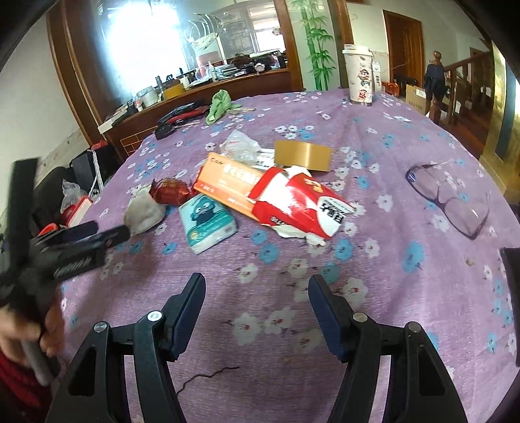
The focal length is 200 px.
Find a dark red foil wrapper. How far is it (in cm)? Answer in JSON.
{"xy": [171, 192], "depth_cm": 24.7}
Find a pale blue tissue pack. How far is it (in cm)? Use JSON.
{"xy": [208, 224], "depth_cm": 20.3}
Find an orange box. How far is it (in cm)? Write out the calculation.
Location: (227, 185)
Endpoints: (224, 204), (243, 164)
Span in the image = sqrt((243 - 224)**2 + (204 - 164)**2) = 44 px
Actual span ~ 4.8 cm
Distance = focal length * actual span / span in the image = 200 * 4.8 / 44 = 21.8 cm
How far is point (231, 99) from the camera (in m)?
0.755
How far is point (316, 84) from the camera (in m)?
0.790
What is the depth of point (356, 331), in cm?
6.4
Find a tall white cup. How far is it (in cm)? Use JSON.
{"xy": [359, 76], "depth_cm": 37.5}
